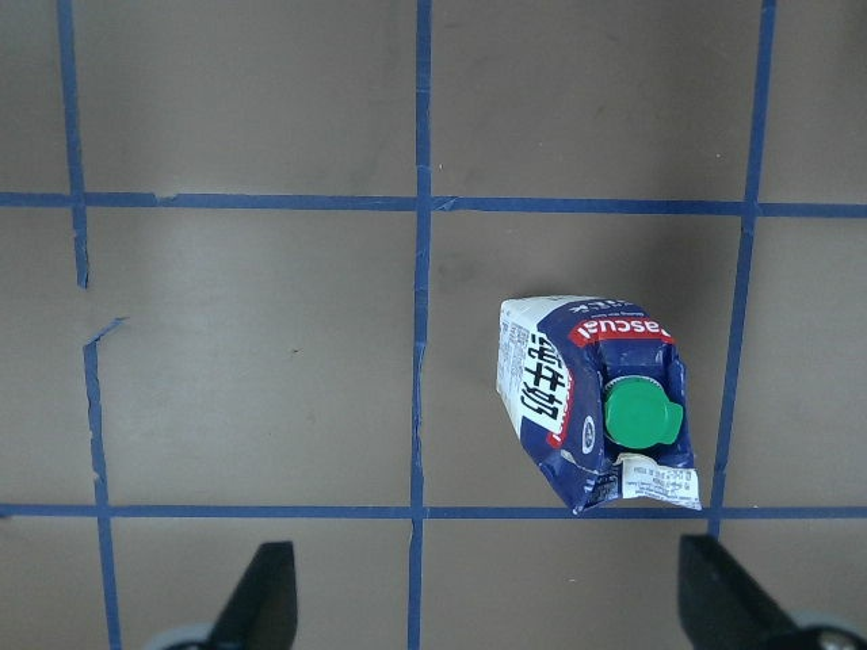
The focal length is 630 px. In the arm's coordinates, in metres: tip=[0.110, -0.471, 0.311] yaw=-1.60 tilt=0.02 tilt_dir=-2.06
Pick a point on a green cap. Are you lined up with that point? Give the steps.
Green cap: at (642, 420)
Going straight down, the gripper lands at: (444, 351)
Offset right in the picture ≈ 0.083 m
Offset up in the picture ≈ -0.003 m
Picture right, in the arm's axes = (cos(yaw), sin(yaw)) = (cos(-1.60), sin(-1.60)) = (-0.029, -1.000)
Picture up, in the arm's axes = (-sin(yaw), cos(yaw)) = (1.000, -0.029)
Move = offset right · picture right + offset up · picture up = 0.083 · (-0.029, -1.000) + (-0.003) · (1.000, -0.029) = (-0.005, -0.083) m
Target = tip + move = (0.110, -0.471) + (-0.005, -0.083) = (0.105, -0.554) m
Distance to move = √((-0.005)² + (-0.083)²) = 0.083 m
Lined up (within 0.02 m)? 0.083 ≥ 0.02, so no
